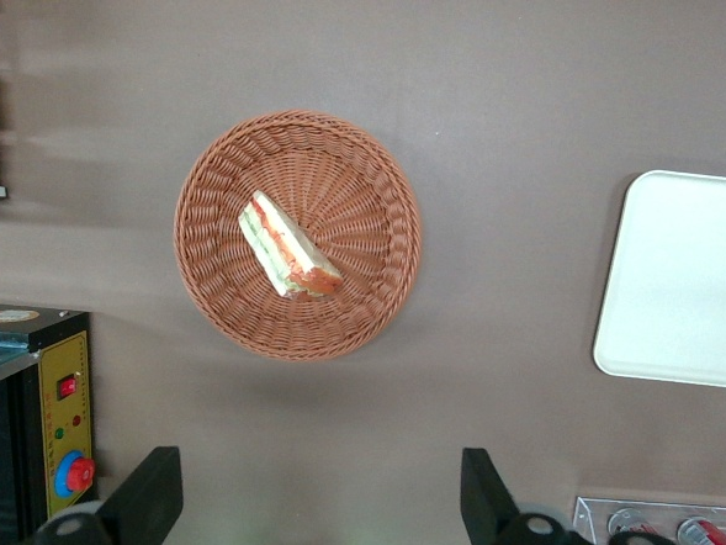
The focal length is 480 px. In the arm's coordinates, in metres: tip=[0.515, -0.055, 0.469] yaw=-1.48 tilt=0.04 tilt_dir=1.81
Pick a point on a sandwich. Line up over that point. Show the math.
Sandwich: pixel (286, 247)
Where the gripper would land: (363, 281)
Offset right in the picture ≈ -0.081 m
Offset up in the picture ≈ 0.050 m
Picture right, in the arm's axes = (cos(yaw), sin(yaw)) = (cos(-1.48), sin(-1.48)) = (0.091, -0.996)
Picture up, in the arm's axes = (-sin(yaw), cos(yaw)) = (0.996, 0.091)
Move = offset right × picture right + offset up × picture up = -0.081 × (0.091, -0.996) + 0.050 × (0.996, 0.091) = (0.042, 0.085) m
Goal = tip + move = (0.515, -0.055) + (0.042, 0.085) = (0.557, 0.030) m
Length of the move = √(0.042² + 0.085²) = 0.095 m
Lined up already (within 0.02 m)? 0.095 ≥ 0.02, so no
